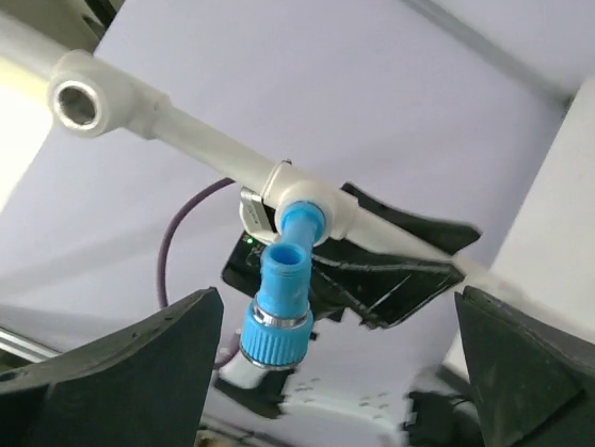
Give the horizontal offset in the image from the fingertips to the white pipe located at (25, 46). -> 18.9 cm left.
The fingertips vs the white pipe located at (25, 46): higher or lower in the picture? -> Lower.
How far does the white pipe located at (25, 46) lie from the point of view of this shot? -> Approximately 24.7 cm.
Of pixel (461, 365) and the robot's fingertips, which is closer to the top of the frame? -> The robot's fingertips.
